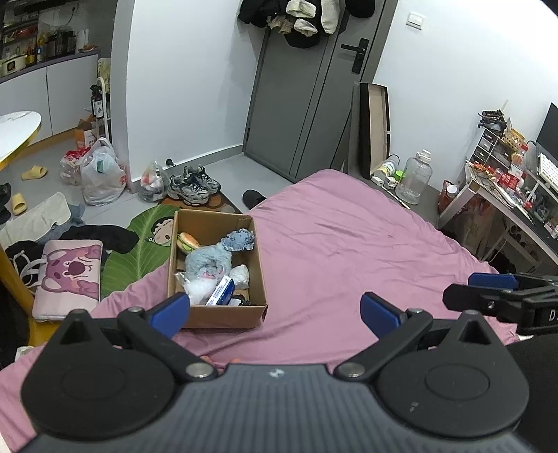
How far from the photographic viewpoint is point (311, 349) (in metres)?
0.432

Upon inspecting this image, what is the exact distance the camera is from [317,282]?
54.9 cm

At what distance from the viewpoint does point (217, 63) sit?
1262 mm

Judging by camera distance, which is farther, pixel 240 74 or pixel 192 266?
pixel 240 74

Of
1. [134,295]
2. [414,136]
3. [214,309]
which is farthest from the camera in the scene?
[414,136]

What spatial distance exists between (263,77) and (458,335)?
1831mm

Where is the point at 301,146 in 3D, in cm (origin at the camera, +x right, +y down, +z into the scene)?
(17.2, -55.8, 161.2)

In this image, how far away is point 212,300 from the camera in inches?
16.02

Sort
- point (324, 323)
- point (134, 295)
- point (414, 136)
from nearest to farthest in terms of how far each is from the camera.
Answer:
point (134, 295) < point (324, 323) < point (414, 136)

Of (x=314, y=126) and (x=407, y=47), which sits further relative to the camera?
(x=314, y=126)

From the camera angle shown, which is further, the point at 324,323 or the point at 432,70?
the point at 432,70

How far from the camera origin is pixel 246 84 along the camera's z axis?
1546 mm

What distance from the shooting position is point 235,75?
1425mm

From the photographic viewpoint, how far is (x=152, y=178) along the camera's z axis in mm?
1262

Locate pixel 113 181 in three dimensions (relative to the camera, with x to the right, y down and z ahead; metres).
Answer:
(-0.855, -0.273, 1.169)

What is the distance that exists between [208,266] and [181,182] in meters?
1.004

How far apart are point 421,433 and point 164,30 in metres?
1.433

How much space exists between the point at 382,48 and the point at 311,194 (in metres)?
0.975

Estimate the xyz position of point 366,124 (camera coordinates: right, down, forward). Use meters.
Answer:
(0.371, -0.440, 0.951)

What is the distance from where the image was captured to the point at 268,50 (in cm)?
140.8

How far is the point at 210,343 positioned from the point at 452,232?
47.80 inches

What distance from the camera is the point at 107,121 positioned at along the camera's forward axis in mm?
1174

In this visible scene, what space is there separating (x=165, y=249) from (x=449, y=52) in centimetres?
166.0
